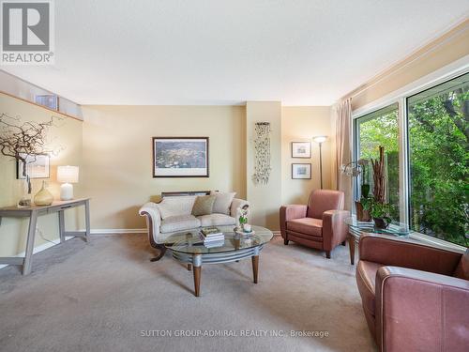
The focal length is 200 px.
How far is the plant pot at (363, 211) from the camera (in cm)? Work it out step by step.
Endpoints: (360, 202), (360, 221)
True size: about 23.1 cm
Size in the image = 221 - 202 = 19 px
Distance from the camera = focal length * true size / size in the image = 200 * 23.1 / 19 = 243.2 cm
